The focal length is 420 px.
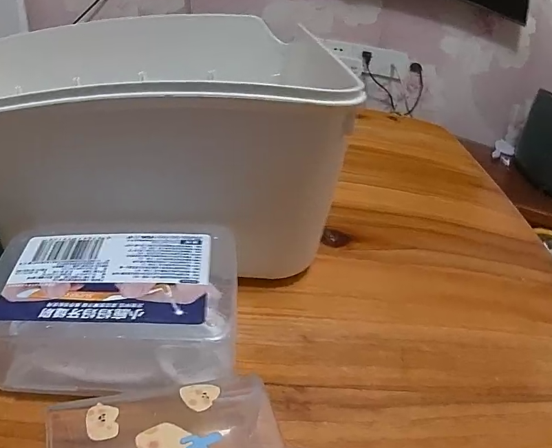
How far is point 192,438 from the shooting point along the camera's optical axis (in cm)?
9.0

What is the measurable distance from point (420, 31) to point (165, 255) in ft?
4.10

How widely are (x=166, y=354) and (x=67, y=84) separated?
0.31 metres

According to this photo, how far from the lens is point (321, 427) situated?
126 mm

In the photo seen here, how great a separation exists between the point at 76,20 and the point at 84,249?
1.18m

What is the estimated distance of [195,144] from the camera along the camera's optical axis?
5.32 inches

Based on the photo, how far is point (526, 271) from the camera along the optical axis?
0.739 feet

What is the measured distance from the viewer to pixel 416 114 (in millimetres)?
1273

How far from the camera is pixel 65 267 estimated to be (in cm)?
12.8

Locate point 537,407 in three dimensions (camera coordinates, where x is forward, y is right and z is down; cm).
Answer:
(14.5, 11.6, 6.4)

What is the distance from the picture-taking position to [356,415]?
0.433 feet

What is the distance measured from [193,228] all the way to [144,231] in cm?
1.7

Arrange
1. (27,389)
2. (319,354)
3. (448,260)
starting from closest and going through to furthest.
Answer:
(27,389)
(319,354)
(448,260)

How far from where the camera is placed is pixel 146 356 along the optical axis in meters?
0.11

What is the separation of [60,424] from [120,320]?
35 mm

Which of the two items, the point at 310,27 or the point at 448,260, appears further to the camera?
the point at 310,27

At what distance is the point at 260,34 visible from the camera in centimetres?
32.8

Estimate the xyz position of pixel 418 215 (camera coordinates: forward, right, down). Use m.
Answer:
(0.251, 0.087, -0.009)

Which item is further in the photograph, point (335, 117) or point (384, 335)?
point (384, 335)

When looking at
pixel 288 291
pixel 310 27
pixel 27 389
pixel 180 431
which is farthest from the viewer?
pixel 310 27

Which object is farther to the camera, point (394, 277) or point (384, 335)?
point (394, 277)

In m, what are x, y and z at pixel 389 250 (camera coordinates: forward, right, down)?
(0.215, 0.059, 0.011)

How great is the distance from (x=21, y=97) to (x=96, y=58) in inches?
9.35
